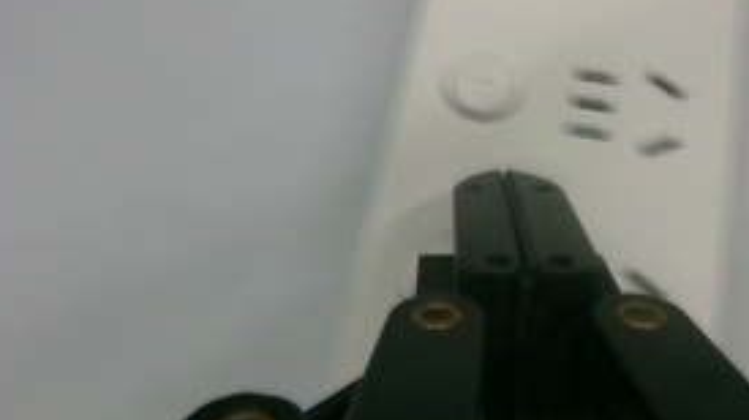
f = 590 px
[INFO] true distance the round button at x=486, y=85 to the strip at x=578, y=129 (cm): 2.4
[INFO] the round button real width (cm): 1.7
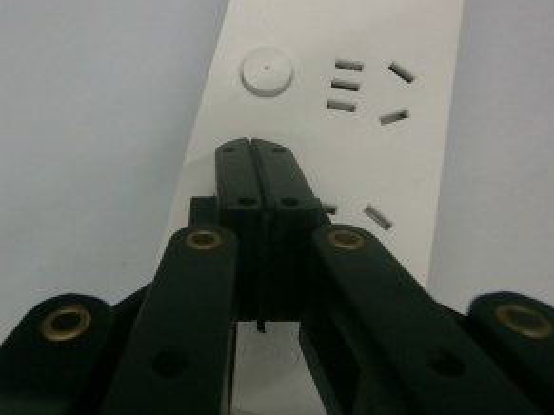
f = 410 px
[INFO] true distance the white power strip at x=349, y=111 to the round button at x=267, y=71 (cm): 2.5
